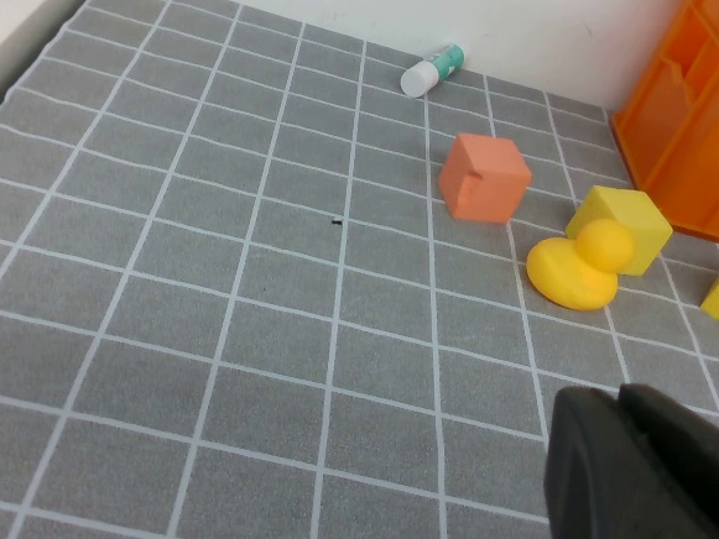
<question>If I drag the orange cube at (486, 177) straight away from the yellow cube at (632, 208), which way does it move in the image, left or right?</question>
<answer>left</answer>
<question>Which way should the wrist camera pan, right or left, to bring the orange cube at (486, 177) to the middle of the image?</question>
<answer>right</answer>
